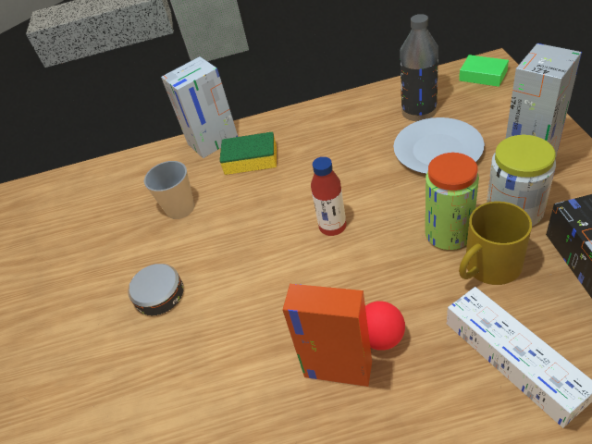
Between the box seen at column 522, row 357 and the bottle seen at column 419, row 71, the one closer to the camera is the box.
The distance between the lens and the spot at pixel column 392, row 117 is 44 inches.
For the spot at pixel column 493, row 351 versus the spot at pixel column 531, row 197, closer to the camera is the spot at pixel column 493, row 351.
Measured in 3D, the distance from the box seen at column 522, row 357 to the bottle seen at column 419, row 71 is 22 inches.
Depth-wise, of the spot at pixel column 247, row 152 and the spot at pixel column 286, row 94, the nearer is the spot at pixel column 247, row 152.
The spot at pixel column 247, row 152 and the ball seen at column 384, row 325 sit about 19 inches from each other.
